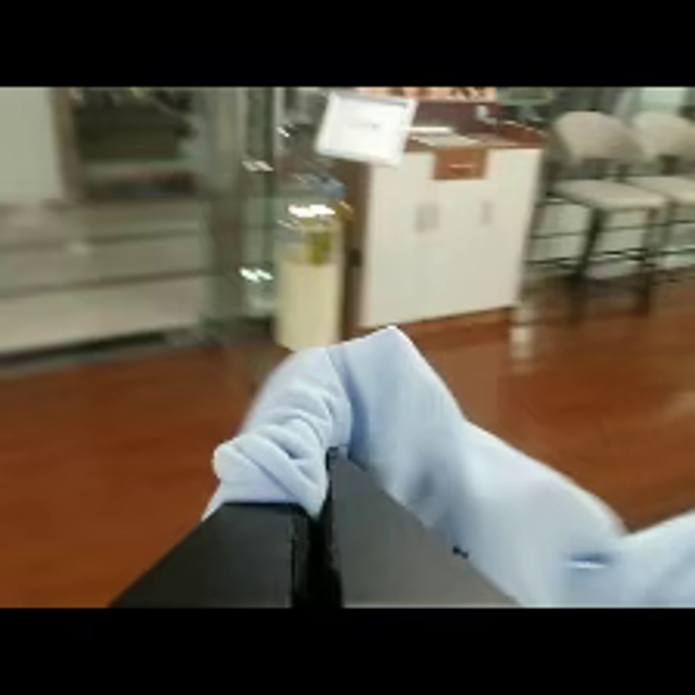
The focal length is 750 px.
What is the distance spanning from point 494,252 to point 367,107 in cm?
88.9

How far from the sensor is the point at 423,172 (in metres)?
2.069

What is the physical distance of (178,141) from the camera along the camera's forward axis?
209.7 centimetres

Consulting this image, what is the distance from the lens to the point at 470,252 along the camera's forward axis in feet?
7.403

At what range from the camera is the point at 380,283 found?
214.3 cm

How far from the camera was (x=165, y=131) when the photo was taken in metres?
2.085

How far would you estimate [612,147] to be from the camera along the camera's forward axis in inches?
99.21

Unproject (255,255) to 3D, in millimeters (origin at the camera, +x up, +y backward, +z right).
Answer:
(288, -2068, -188)

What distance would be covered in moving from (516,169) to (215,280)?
37.40 inches

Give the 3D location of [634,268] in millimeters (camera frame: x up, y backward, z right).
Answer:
(330, -2694, 1123)

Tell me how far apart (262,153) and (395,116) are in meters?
0.523

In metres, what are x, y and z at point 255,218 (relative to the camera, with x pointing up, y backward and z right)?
(0.383, -2.028, -0.185)

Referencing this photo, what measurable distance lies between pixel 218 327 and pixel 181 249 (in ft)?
0.895

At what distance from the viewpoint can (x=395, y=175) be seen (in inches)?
79.93

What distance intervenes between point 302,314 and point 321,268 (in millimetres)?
136

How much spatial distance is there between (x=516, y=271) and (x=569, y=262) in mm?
341

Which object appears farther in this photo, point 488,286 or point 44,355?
point 488,286

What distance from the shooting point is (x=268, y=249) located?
6.720 feet

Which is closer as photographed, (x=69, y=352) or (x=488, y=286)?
(x=69, y=352)

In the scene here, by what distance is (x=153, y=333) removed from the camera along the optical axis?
6.744 ft
